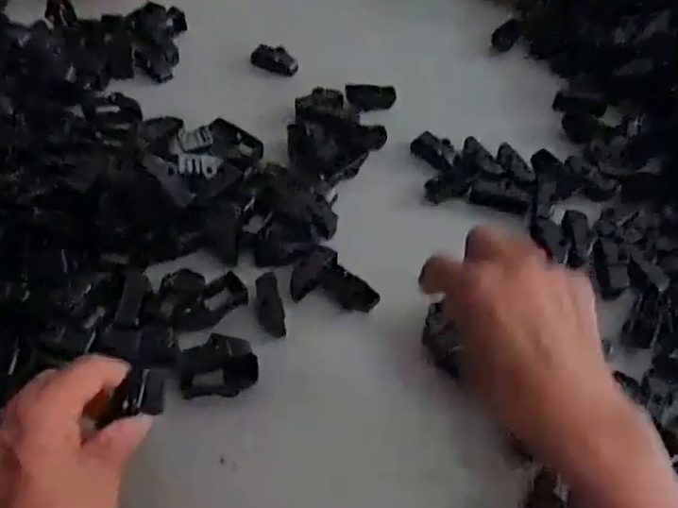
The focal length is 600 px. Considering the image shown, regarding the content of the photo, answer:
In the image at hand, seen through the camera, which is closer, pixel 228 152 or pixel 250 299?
pixel 250 299

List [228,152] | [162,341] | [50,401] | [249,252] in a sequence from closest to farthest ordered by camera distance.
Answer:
[50,401]
[162,341]
[249,252]
[228,152]

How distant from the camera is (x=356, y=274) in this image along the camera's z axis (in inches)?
17.10

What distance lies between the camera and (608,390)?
0.272 m

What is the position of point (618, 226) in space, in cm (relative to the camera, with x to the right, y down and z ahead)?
(21.4, -2.1, 45.7)

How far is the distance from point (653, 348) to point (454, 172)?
197 mm

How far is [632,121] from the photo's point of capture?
1.716ft

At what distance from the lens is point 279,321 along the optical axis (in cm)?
41.3

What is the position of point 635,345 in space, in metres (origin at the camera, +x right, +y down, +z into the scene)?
(0.202, 0.062, 0.406)

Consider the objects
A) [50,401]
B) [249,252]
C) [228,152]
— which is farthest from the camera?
[228,152]

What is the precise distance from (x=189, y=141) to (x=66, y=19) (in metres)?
0.214

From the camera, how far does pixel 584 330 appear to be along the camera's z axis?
29.2cm

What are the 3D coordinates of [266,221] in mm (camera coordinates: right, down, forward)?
(-55, -25, 457)

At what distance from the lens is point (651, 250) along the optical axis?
442mm

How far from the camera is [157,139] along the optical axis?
0.467 meters

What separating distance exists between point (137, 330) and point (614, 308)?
0.330 m

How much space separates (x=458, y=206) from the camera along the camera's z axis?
474 millimetres

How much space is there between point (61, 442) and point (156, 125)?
28.5 cm

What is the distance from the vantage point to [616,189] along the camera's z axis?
0.484m

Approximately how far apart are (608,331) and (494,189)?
0.459ft

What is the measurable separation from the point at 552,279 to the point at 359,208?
197 mm

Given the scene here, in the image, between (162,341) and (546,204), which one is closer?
(162,341)
